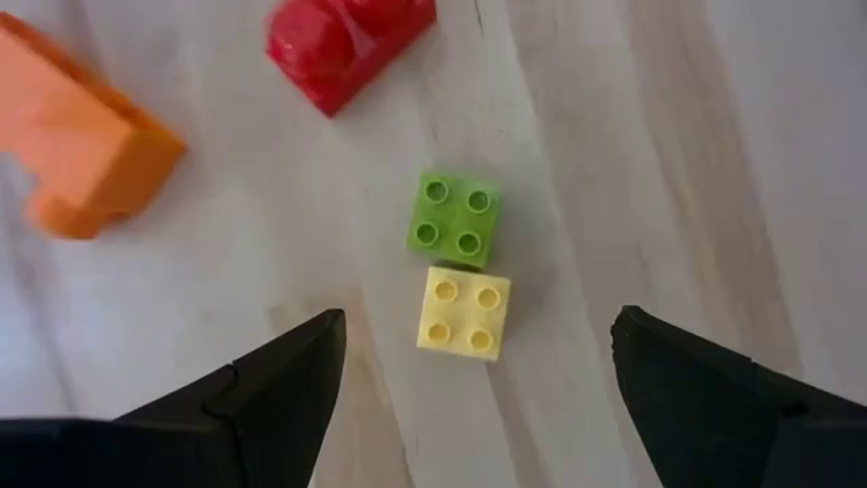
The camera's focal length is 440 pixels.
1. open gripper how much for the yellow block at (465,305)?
3.1cm
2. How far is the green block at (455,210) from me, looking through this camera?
16.8cm
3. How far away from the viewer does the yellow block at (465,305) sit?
16.7cm
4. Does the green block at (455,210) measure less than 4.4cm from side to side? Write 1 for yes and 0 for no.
1
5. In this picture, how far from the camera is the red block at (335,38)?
15.5cm
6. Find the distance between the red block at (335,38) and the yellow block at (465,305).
10.8cm
